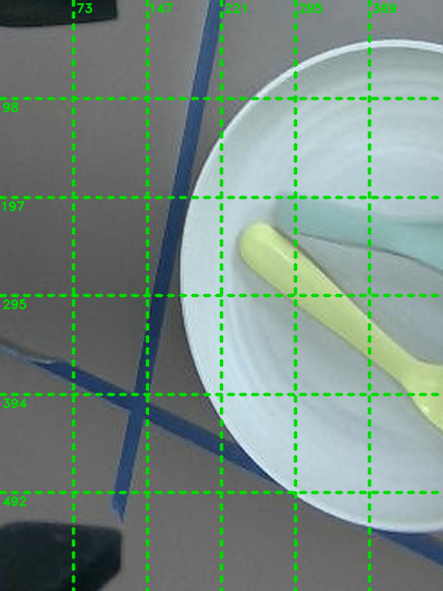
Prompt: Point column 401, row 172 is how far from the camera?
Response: 13.8 in

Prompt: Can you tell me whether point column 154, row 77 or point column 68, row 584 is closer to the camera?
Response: point column 68, row 584

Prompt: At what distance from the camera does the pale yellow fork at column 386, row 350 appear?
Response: 14.0 in

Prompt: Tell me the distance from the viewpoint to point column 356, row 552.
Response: 15.2 in

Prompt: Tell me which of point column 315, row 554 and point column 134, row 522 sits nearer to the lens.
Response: point column 315, row 554

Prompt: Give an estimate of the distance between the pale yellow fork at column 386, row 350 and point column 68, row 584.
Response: 9.6 in

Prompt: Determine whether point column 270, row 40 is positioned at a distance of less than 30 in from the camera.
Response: yes

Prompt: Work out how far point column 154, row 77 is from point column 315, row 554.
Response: 9.6 in

